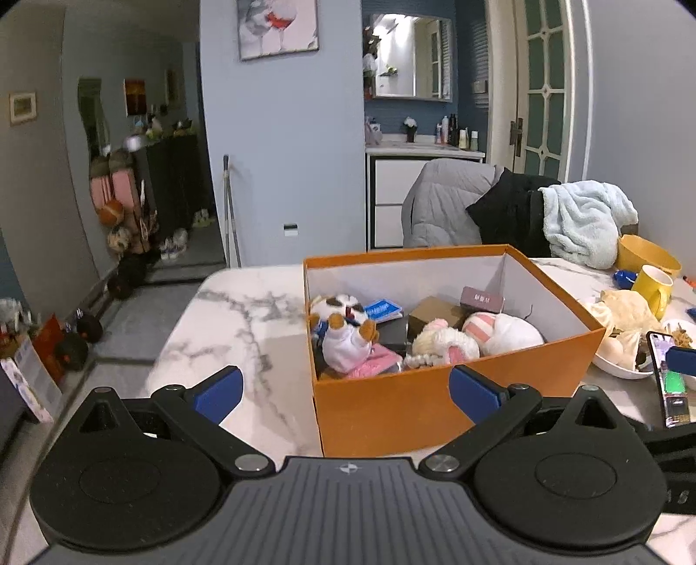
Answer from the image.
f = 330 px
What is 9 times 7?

9 times 7 is 63.

Work out how far the orange box at x=391, y=409 is from the camera's viewpoint. (Unit: millimetres)

246 mm

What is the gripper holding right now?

The gripper isn't holding anything.

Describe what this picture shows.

Black robot gripper fingers with blue pads are in front of an orange box of plush toys and small boxes on a marble-patterned table, with a chair draped with clothes and a home interior behind it.

Next, the distance between the orange box at x=391, y=409 and the blue card at x=383, y=310. (Unit: millimetres)

187 mm

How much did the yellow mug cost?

Can't tell from the photo.

Which of the spot at x=343, y=330 and point x=353, y=418 is at the greater distance from the camera?

the spot at x=343, y=330

How much is the distance from the white plush at x=443, y=343 to the pink-striped plush at x=500, y=333? (Unit: millimetres)

84 mm

